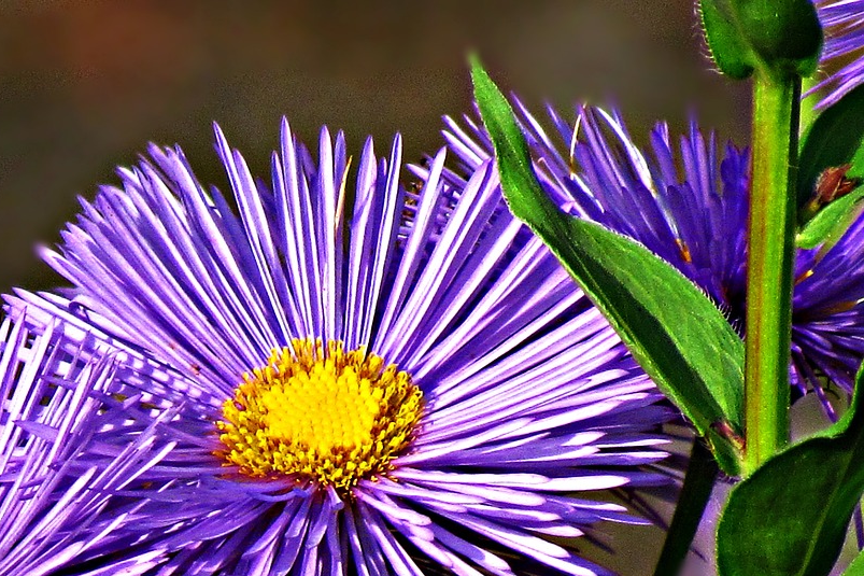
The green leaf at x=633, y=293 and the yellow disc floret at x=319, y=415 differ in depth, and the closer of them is the green leaf.
